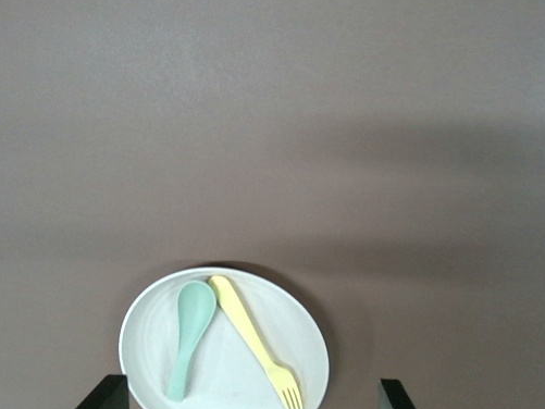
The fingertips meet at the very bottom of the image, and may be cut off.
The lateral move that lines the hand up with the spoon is 6.6 centimeters to the left.
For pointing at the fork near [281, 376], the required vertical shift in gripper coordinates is down.
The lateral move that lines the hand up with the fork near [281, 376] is 1.0 centimeters to the right.
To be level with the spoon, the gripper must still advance 21.4 centimeters.
